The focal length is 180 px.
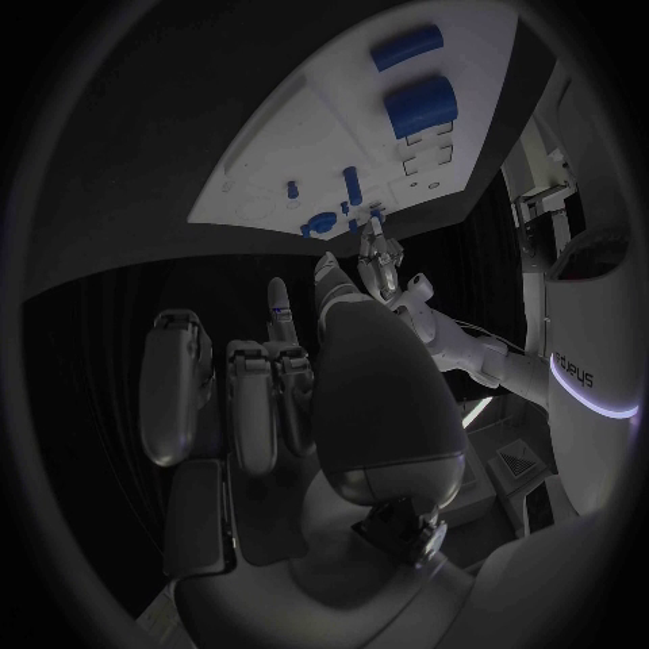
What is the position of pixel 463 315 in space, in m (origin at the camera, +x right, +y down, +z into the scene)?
(1.080, -0.051, 1.117)

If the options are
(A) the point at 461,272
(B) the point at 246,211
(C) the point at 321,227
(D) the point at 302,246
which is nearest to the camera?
(B) the point at 246,211

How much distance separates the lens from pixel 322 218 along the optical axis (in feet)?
1.11

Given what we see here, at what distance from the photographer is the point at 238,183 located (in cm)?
18.1

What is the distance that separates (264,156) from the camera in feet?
0.46

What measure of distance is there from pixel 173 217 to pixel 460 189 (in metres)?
0.54

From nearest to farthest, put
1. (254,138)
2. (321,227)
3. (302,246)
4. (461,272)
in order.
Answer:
1. (254,138)
2. (321,227)
3. (302,246)
4. (461,272)

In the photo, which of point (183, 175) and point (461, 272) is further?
point (461, 272)

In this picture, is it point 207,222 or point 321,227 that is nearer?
point 207,222

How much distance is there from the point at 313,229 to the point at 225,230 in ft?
0.58

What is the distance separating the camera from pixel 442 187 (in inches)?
10.89

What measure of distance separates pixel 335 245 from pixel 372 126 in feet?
1.60

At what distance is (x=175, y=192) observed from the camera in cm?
15.3

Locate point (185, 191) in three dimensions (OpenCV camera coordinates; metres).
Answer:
(-0.162, -0.129, 0.161)

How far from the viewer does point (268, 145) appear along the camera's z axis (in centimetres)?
12.9

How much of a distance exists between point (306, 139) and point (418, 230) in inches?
26.04

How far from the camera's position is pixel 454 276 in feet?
3.62

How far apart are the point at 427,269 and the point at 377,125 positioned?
4.067 ft

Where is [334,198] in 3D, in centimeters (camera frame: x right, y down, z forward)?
(2.6, -17.6, 28.6)

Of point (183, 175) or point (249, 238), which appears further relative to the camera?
point (249, 238)

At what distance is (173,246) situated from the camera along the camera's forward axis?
25.5cm

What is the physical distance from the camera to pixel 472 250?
1013mm

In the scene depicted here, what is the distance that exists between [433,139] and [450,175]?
0.15 meters
